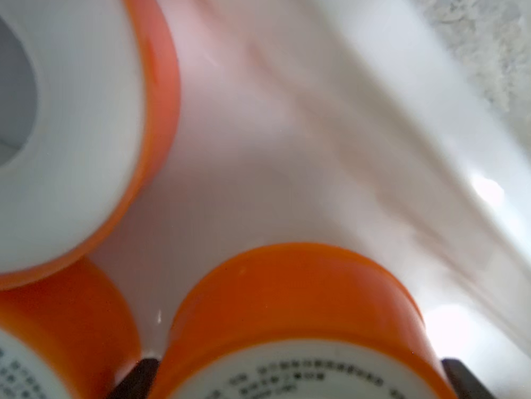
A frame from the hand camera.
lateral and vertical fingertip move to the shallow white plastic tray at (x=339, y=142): Right: 0.011 m, up: 0.050 m.
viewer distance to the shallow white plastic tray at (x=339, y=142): 0.097 m.
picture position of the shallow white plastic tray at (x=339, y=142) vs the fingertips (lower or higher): Higher.
